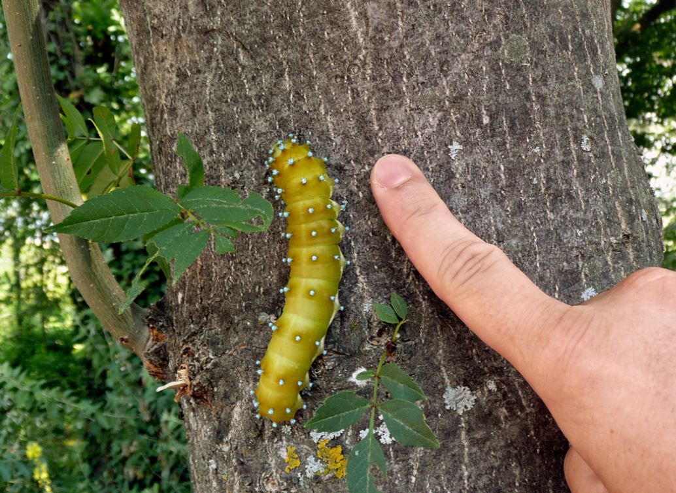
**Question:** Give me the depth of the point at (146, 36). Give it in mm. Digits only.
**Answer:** 347

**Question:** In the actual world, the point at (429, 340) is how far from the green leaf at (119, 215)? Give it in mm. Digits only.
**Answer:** 120

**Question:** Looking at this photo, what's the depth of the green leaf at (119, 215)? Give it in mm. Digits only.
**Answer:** 266

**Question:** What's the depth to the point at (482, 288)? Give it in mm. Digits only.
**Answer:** 303

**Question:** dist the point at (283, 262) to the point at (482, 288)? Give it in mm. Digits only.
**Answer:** 73

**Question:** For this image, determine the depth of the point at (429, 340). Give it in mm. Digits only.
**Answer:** 316

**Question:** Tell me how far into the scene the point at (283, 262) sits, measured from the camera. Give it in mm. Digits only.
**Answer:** 321

